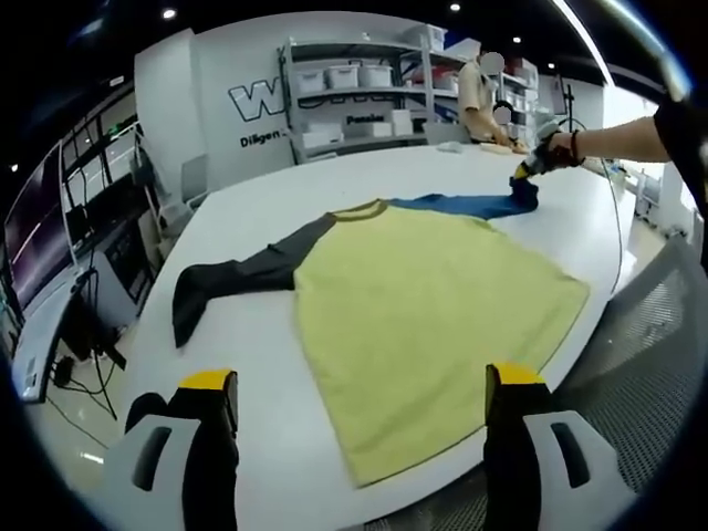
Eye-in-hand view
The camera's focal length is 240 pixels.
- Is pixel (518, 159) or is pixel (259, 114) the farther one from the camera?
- Pixel (259, 114) is further.
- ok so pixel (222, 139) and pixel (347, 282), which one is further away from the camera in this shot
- Farther: pixel (222, 139)
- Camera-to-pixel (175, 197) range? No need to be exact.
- Somewhere near 6 feet.
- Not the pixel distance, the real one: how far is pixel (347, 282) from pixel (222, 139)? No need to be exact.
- That's roughly 9 feet.
